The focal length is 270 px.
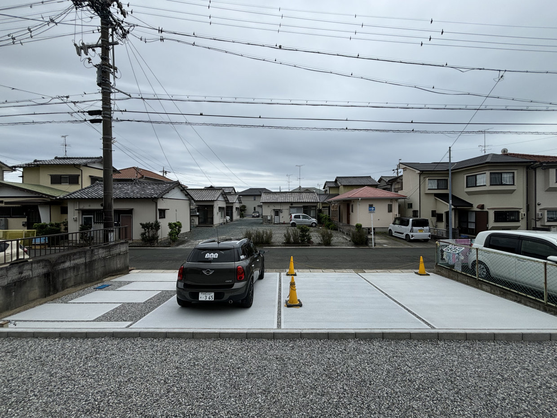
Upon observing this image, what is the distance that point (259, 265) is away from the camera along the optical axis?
329 inches

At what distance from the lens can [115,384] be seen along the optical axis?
3520 millimetres

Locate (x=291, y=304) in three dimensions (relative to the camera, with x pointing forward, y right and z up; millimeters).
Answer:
(6289, 295, -2197)

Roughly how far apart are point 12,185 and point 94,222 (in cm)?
737

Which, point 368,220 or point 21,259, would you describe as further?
point 368,220

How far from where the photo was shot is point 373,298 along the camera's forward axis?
274 inches

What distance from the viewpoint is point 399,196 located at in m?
26.2

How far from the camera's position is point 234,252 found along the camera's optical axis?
6.04m

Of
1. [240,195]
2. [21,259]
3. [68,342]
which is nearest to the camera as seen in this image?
[68,342]

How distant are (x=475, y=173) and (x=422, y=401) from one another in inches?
944

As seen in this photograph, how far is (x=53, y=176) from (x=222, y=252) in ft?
90.0

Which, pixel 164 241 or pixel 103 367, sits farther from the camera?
pixel 164 241

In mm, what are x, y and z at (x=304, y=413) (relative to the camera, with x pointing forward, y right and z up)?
(2988, 282, -2232)

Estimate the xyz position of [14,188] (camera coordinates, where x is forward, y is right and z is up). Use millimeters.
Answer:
(20562, -19890, 1538)

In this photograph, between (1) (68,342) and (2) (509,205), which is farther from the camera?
(2) (509,205)

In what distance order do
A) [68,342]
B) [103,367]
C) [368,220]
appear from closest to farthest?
[103,367] → [68,342] → [368,220]

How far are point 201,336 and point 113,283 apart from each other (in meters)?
5.53

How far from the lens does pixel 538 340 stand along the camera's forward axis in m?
4.76

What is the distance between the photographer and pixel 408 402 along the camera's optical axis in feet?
10.4

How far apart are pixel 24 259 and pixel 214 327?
4928 millimetres

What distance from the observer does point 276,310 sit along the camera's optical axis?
6031mm

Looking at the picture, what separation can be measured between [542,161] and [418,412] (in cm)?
2601

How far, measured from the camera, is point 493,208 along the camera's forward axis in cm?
2086
